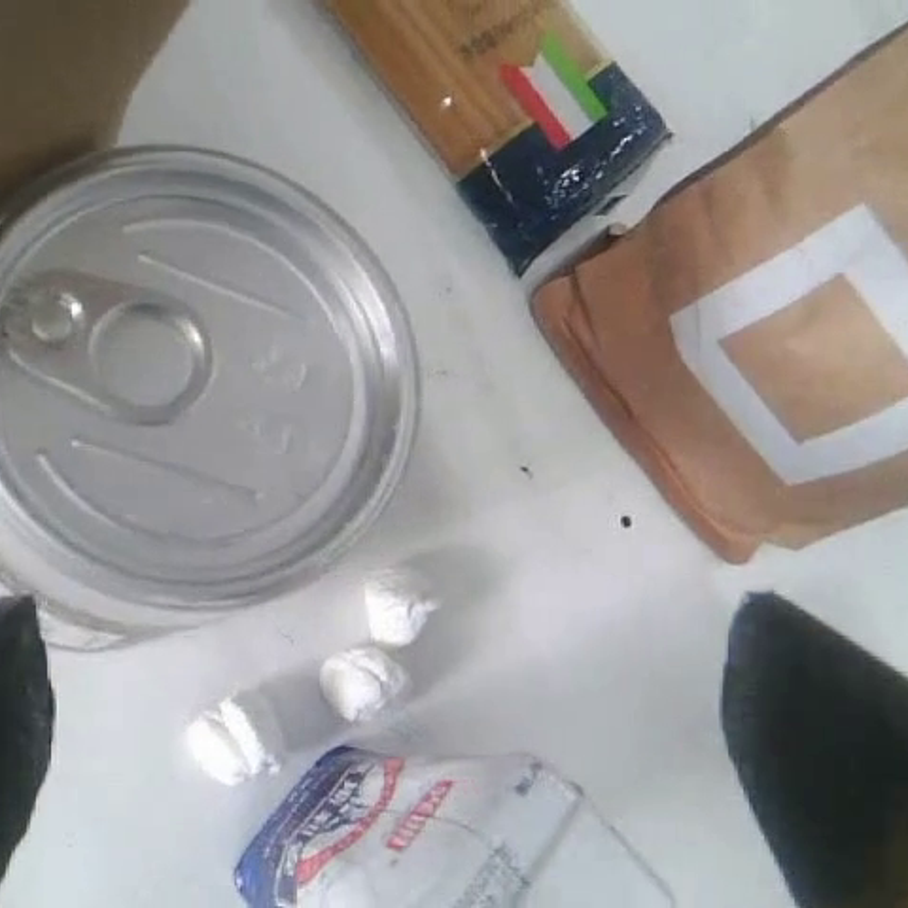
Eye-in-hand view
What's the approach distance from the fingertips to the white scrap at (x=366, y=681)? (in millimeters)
Around 112 mm.
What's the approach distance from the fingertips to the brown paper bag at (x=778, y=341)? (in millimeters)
Around 153 mm.
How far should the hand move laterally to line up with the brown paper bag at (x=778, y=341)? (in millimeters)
111 mm to the right.
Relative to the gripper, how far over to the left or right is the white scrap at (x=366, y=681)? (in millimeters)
5 mm to the left.
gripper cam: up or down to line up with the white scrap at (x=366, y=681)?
Down.
